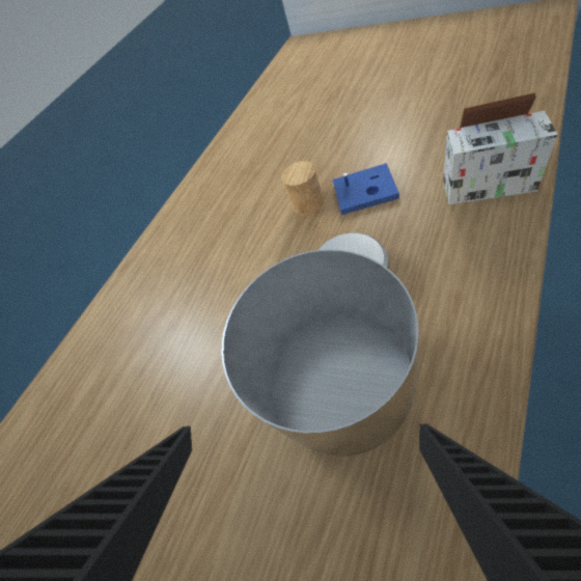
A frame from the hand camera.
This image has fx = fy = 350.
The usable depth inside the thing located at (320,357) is 10.7 centimeters.
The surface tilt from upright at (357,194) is 90°.
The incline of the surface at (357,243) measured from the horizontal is 0°.
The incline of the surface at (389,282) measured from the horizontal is 90°.
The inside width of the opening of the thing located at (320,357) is 14.5 centimeters.
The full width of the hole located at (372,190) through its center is 1.7 centimeters.
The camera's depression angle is 53°.
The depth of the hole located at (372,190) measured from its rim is 0.8 centimeters.
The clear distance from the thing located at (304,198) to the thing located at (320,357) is 16.5 centimeters.
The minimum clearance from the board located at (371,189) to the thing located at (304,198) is 1.8 centimeters.
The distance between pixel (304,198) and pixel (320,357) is 21.7 centimeters.
